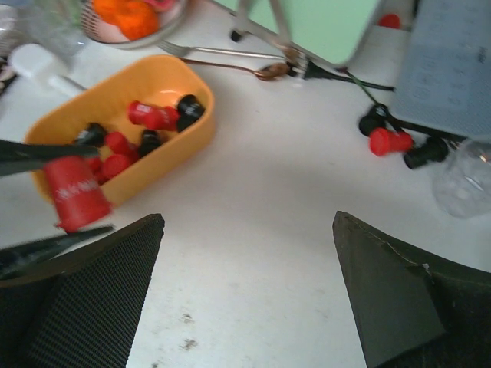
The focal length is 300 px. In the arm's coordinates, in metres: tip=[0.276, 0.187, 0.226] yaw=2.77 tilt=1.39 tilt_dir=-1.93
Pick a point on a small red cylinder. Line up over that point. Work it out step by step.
Small red cylinder: pixel (80, 202)
Spot straight below the gripper: (267, 296)
Error right in the image ≈ -0.100 m
Error up in the image ≈ 0.024 m
Image right, in the arm's axes = (cos(yaw), sin(yaw)) = (cos(2.77), sin(2.77)) = (-0.932, 0.363)
Image up, in the arm's axes = (-sin(yaw), cos(yaw)) = (-0.363, -0.932)
Move = error right * image right + error up * image up = -0.100 * (-0.932, 0.363) + 0.024 * (-0.363, -0.932) = (0.084, -0.059) m
Target = tip + move = (0.276, 0.187) + (0.084, -0.059) = (0.360, 0.128) m
Length of the move = sqrt(0.084^2 + (-0.059)^2) = 0.103 m
Lined up before the move (within 0.02 m)? 0.103 >= 0.02, so no
